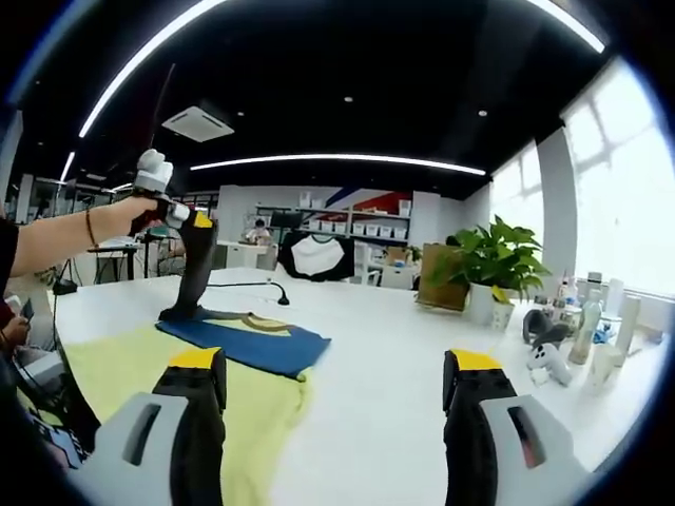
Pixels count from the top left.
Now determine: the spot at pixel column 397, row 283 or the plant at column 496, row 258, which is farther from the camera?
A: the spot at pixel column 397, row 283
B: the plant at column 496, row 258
A
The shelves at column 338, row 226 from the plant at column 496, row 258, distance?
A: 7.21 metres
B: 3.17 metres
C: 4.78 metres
C
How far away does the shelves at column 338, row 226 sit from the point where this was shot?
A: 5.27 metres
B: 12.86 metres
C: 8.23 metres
A
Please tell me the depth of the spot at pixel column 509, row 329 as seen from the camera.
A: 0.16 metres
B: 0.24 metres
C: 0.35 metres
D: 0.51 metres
D
